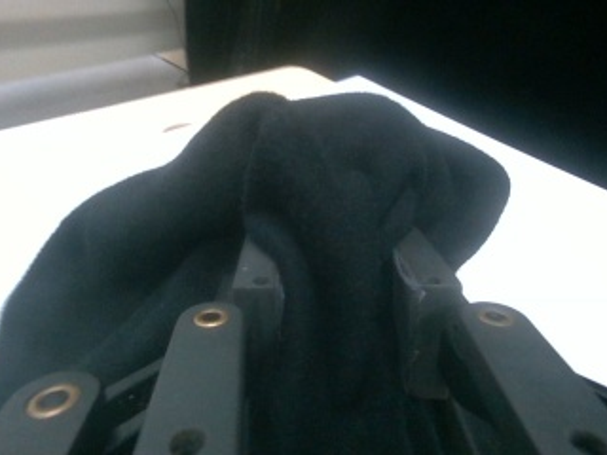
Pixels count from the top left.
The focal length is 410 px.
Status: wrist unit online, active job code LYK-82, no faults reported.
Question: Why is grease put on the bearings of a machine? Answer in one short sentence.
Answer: It reduces friction and wear between the moving parts.

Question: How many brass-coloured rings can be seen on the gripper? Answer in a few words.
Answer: Three rings

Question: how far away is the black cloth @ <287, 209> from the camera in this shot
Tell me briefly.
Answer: Looks like 8.8cm.

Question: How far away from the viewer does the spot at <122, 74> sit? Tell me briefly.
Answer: It's about 144.3cm away.

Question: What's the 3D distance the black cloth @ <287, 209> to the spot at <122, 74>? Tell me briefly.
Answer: About 159.5cm, straight-line.

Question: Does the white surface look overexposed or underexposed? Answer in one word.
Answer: Overexposed

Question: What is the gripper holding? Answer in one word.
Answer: Cloth

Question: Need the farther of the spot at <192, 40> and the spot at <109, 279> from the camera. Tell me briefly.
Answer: The spot at <192, 40> lies farther out.

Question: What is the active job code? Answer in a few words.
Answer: LYK-82

